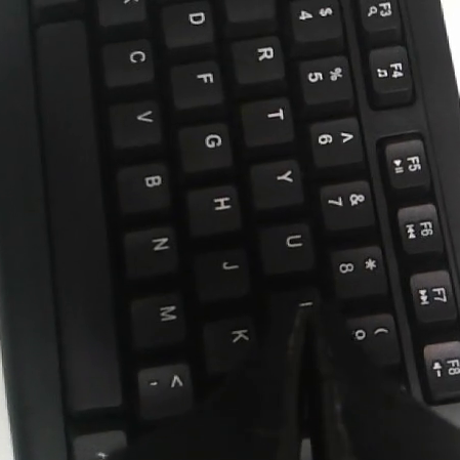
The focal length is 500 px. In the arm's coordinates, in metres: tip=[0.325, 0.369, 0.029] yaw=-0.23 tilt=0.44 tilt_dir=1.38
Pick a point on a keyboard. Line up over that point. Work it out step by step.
Keyboard: at (212, 143)
Going straight down, the gripper lands at: (306, 352)
Gap right in the image: about -0.028 m
Gap up in the image: about 0.059 m
Image right, in the arm's axes = (cos(yaw), sin(yaw)) = (cos(-0.23), sin(-0.23)) = (0.974, -0.228)
Image up, in the arm's axes = (-sin(yaw), cos(yaw)) = (0.228, 0.974)
Move = gap right * image right + gap up * image up = -0.028 * (0.974, -0.228) + 0.059 * (0.228, 0.974) = (-0.014, 0.064) m
Target = tip + move = (0.325, 0.369) + (-0.014, 0.064) = (0.311, 0.433) m
Distance to move = sqrt((-0.014)^2 + 0.064^2) = 0.066 m
Lined up before moving (within 0.02 m)? 0.066 >= 0.02, so no
